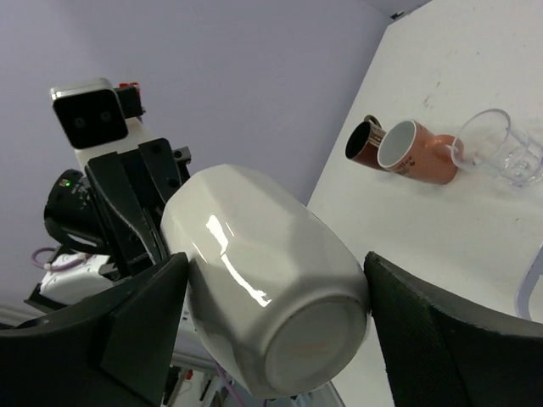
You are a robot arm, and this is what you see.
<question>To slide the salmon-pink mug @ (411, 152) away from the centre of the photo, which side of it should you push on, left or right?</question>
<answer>left</answer>
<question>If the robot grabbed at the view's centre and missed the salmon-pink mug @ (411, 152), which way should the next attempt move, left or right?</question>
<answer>right</answer>
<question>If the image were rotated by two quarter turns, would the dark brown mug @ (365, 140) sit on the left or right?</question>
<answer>left</answer>
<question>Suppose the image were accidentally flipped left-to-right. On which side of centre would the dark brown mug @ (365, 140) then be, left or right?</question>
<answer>left</answer>
